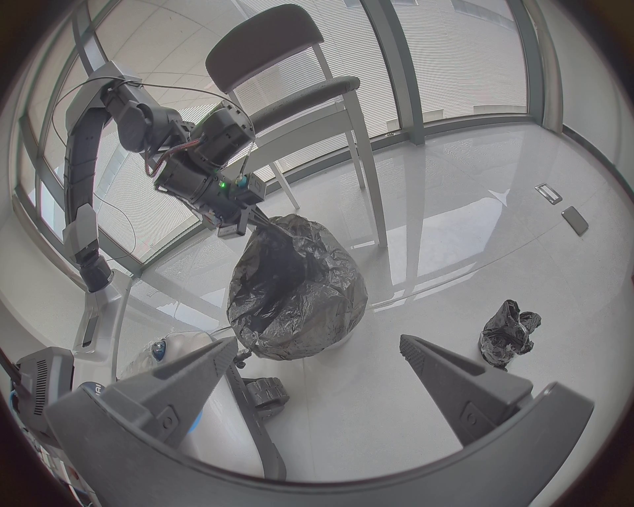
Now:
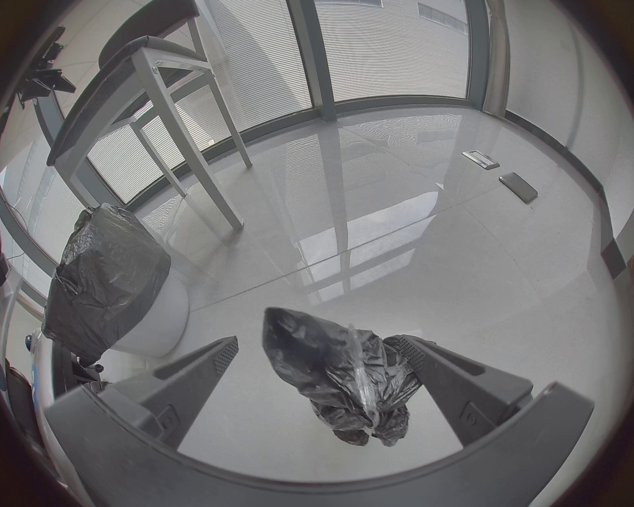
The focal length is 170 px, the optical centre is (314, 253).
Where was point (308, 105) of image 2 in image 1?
[396, 127]
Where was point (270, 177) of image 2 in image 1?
[391, 202]
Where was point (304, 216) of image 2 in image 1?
[436, 242]
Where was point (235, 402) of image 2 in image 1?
[411, 374]
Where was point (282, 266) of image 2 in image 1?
[431, 279]
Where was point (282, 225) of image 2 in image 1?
[421, 248]
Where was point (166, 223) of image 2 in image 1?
hidden
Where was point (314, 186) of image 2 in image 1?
[435, 216]
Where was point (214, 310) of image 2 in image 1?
[382, 310]
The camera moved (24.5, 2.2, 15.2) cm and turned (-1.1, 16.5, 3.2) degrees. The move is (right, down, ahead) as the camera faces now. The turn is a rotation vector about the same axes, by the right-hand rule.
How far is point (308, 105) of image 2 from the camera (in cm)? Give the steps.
In image 1: (396, 127)
Lens distortion: too large to triangulate
Estimated depth ≈ 80.5 cm
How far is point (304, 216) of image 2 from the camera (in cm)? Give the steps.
In image 1: (436, 242)
Lens distortion: too large to triangulate
Estimated depth ≈ 37.5 cm
